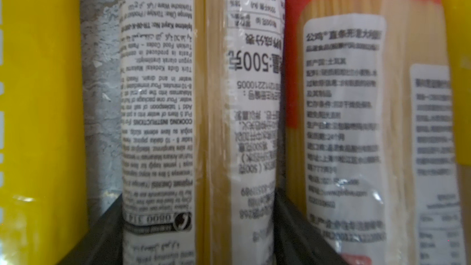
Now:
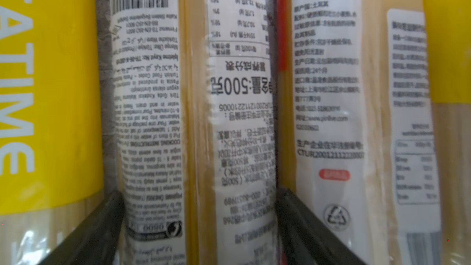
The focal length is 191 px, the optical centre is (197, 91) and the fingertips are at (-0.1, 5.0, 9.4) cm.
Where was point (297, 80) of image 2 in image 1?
[310, 145]
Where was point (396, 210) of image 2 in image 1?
out of view
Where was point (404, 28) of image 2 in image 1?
[428, 85]
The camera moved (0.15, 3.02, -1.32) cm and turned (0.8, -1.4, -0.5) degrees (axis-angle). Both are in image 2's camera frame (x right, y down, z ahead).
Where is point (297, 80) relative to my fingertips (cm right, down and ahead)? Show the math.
Same point in image 1: (310, 145)
Lens distortion: small
Without the rotation = (310, 145) rotated by (-0.8, 1.4, 0.5) degrees = (316, 150)
Parallax in y = 150 - 80 = 70 px
Pixels from centre = 150 - 91 = 59 px
Depth = (focal length * move down - pixels from centre * move ahead) / parallax = (191 * 3.02 - 59 * (-1.32)) / 70 = (576.82 - (-77.88)) / 70 = 654.7 / 70 = 9.4 cm
Right of the camera = (x - centre x) * depth / focal length = (297 - 197) * 9.4 / 191 = 4.9 cm
Down from the camera = (y - centre y) * depth / focal length = (80 - 91) * 9.4 / 191 = -0.5 cm
From the fingertips = (right, down, depth) - fingertips = (4.9, -0.5, 9.4) - (-0.1, 5.0, 9.4) = (5.0, -5.5, 0.0) cm
Between the fingers? no
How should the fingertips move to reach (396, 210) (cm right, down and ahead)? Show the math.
Same point in image 1: out of view, so can't triangulate
Depth by eye ≈ 9.1 cm
Right of the camera ≈ 9.5 cm
Down from the camera ≈ 5.3 cm
From the fingertips = (right, down, depth) - fingertips = (9.5, 5.3, 9.1) - (-0.1, 5.0, 9.4) = (9.6, 0.3, -0.3) cm
Between the fingers? no
